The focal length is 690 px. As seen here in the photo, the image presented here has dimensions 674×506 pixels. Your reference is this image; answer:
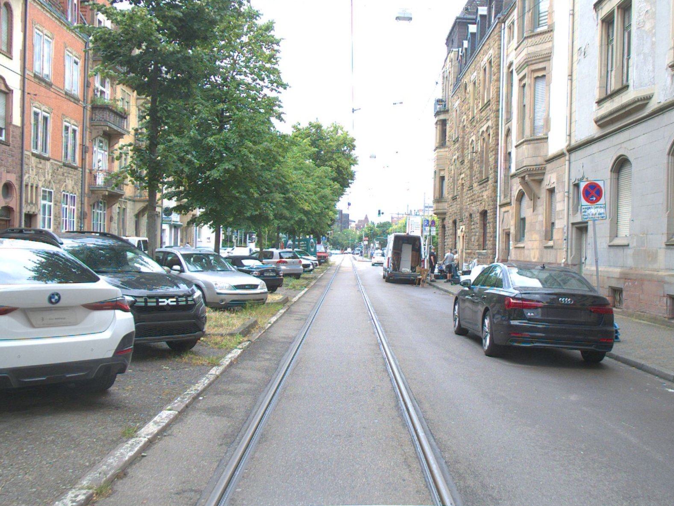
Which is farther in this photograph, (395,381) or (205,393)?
(395,381)

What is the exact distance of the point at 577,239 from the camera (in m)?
21.5

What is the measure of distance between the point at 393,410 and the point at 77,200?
3520cm

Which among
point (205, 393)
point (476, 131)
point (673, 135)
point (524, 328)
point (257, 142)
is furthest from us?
point (476, 131)

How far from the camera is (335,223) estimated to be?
6451 centimetres

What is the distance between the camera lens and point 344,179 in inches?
2503

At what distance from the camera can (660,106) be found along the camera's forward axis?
15514 mm

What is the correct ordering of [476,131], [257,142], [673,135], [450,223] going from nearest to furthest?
1. [673,135]
2. [257,142]
3. [476,131]
4. [450,223]

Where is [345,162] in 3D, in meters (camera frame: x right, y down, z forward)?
(0.72, -7.84, 62.49)

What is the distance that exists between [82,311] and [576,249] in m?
18.3

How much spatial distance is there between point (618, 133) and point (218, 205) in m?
11.1

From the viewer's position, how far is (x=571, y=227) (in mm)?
21652

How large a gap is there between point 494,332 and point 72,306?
21.1 feet

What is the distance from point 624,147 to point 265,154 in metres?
10.0

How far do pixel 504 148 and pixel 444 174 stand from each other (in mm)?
18334

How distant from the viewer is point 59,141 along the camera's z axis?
3582 centimetres

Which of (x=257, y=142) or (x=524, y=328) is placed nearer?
(x=524, y=328)

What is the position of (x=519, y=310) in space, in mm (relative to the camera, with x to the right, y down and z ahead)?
(2666, 796, 10011)

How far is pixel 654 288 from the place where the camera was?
51.1ft

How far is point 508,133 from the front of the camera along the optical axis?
102ft

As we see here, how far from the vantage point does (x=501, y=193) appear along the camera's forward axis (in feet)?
104

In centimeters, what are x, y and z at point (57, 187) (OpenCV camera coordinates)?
(-1427, -317, 3561)

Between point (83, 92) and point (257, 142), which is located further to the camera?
point (83, 92)
